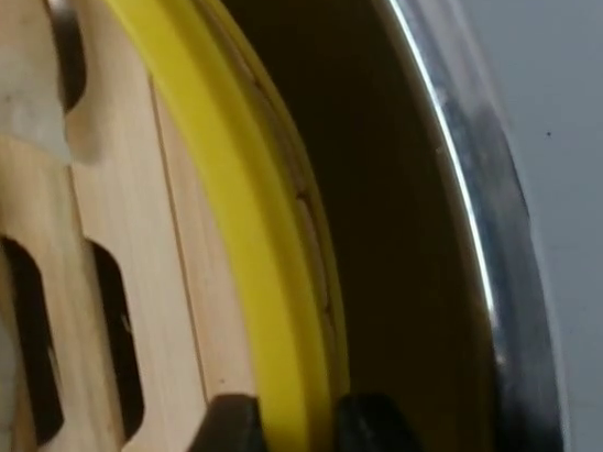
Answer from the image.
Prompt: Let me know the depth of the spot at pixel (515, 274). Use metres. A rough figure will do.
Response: Maybe 0.12 metres.

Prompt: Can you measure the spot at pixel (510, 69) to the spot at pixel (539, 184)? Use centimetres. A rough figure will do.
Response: About 2 centimetres apart.

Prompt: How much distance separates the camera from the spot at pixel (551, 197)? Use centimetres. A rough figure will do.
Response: Approximately 20 centimetres.

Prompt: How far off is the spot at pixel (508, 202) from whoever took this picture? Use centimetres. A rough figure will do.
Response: Maybe 12 centimetres.

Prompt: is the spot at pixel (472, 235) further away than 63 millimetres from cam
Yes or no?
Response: Yes

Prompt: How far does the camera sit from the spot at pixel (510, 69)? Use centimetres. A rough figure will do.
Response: Looks like 19 centimetres.

